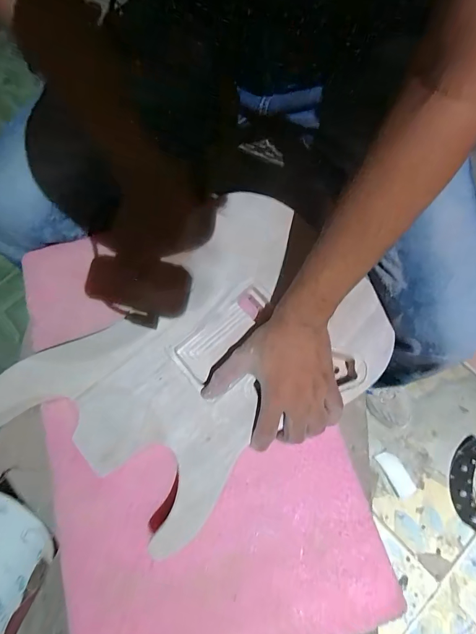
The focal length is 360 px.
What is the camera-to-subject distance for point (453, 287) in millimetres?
363

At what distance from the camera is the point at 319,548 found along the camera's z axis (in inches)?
15.49

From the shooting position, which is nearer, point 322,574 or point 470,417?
point 322,574

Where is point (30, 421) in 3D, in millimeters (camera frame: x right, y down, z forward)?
(-250, 126, 443)

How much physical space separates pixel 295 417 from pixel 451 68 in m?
0.31

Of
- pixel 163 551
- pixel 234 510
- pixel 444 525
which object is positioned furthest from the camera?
pixel 444 525

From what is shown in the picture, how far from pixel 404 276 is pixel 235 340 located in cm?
20.5

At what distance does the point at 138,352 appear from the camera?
0.41m

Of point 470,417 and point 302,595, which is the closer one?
point 302,595

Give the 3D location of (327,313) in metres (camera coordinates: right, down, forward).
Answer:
(0.094, -0.005, 0.366)

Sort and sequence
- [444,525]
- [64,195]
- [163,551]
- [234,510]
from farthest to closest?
1. [444,525]
2. [64,195]
3. [234,510]
4. [163,551]

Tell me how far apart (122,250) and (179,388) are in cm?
21.9

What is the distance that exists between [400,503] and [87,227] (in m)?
0.81

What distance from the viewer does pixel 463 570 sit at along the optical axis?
0.72 m

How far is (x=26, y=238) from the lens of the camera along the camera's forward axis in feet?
1.54

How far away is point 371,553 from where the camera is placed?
0.39 meters

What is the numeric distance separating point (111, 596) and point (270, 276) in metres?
0.38

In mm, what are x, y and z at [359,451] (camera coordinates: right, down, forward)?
(146, 160, 427)

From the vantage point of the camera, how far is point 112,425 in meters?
0.39

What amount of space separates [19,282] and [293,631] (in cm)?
94.5

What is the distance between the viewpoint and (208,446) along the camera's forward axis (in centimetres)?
38.3

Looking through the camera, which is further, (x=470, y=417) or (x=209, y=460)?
(x=470, y=417)

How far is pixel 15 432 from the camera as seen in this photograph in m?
0.44
